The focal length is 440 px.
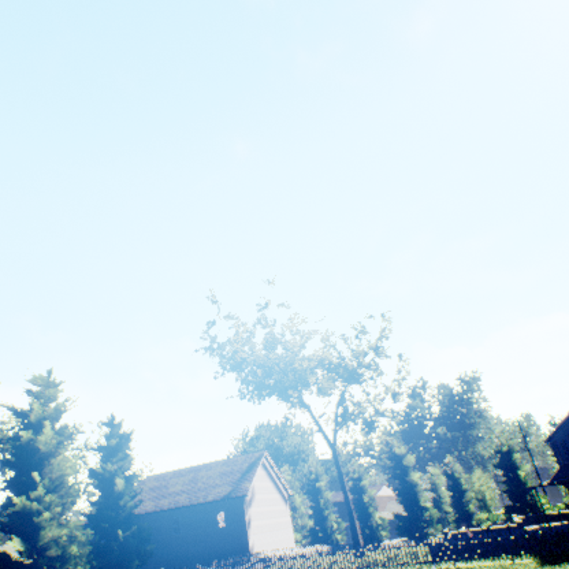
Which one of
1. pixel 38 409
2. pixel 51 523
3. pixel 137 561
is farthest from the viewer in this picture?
pixel 137 561

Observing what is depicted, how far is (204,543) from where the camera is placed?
37046mm

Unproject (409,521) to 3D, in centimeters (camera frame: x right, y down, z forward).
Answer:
(1385, 2695, 4787)

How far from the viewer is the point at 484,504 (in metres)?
62.0

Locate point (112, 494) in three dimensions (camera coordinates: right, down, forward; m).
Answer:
(-12.26, 14.97, 28.35)

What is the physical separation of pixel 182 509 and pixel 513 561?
29066 millimetres

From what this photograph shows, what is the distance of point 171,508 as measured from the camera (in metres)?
39.5

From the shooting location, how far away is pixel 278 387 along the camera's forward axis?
122 ft

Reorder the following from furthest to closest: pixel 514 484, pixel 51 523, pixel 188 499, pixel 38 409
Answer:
pixel 514 484, pixel 188 499, pixel 38 409, pixel 51 523

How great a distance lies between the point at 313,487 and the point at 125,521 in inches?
1250

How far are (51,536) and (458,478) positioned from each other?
42.9 meters

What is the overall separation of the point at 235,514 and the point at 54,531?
1925 centimetres

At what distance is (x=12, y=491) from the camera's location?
860 inches

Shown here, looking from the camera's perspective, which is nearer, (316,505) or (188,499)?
(188,499)

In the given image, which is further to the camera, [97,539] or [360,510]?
[360,510]

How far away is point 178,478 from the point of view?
4467 cm

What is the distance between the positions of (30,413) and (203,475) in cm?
2417

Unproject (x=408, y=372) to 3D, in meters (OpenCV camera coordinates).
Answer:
(10.95, 8.31, 40.29)

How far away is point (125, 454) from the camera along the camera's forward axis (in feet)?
93.3

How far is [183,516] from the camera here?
128ft

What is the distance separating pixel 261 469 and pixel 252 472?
8.63 ft

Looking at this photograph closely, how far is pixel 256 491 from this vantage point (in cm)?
4010

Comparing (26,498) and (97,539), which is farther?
(97,539)
